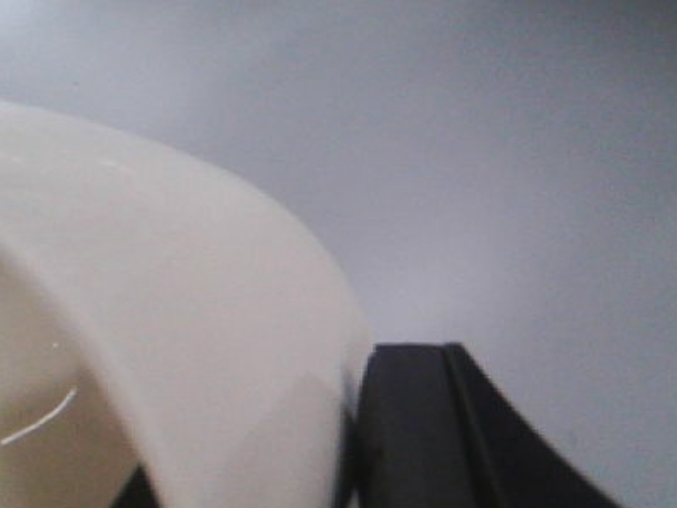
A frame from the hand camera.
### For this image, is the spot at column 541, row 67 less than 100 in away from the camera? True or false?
true

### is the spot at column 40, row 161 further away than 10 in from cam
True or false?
false

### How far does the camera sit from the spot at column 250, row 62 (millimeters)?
approx. 1612 mm

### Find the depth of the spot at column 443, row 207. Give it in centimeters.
approx. 138.7 cm

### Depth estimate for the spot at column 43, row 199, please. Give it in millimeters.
approx. 118 mm

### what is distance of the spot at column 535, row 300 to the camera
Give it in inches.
approx. 50.4 in

